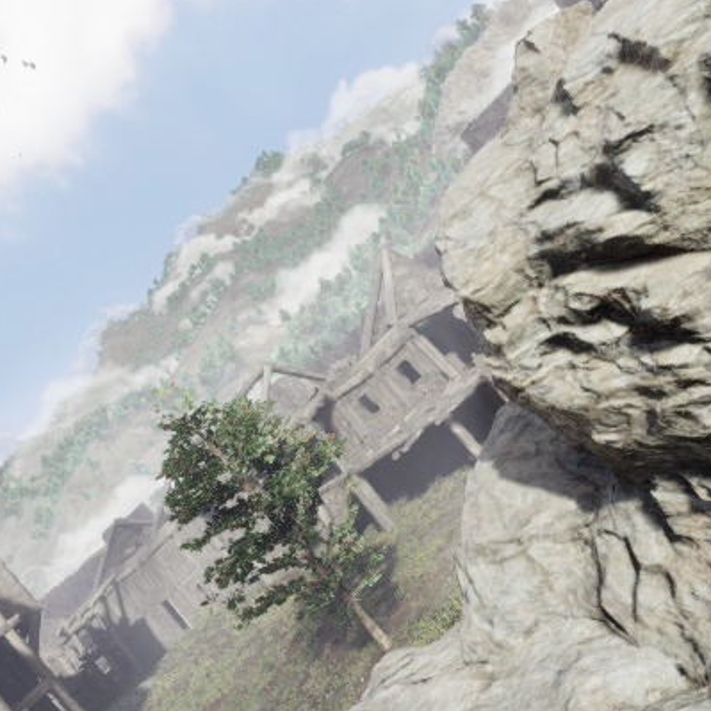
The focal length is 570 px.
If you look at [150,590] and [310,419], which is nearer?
[310,419]

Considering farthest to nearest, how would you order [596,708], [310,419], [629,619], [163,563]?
[163,563] > [310,419] > [629,619] > [596,708]

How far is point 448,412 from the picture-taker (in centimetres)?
1875

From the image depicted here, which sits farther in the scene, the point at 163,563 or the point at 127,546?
the point at 127,546

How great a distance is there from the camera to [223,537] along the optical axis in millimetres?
30598

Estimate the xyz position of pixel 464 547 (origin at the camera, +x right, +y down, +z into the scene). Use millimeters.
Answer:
(1592, 2847, 8378)

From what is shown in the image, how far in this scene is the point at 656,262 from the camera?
193 inches

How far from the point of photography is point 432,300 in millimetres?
24849

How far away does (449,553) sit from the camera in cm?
1555

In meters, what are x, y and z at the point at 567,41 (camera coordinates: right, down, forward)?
(2.37, -3.50, 6.60)

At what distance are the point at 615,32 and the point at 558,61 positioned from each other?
123 centimetres

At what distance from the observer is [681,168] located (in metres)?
4.48

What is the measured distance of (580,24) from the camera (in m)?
6.79

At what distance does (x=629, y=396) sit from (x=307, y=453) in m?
9.61

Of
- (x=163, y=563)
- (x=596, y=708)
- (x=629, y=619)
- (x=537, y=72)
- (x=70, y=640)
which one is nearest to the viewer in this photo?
(x=596, y=708)

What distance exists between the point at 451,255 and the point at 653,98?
248 centimetres

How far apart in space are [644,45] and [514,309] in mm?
2530

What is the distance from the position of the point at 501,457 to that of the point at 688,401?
404 centimetres

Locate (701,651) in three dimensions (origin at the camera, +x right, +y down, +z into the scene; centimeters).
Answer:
(308, 265, 513)

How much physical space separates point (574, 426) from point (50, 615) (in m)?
78.8

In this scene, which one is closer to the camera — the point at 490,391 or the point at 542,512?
the point at 542,512

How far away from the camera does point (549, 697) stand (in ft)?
19.3

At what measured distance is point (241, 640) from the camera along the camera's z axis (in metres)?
24.0
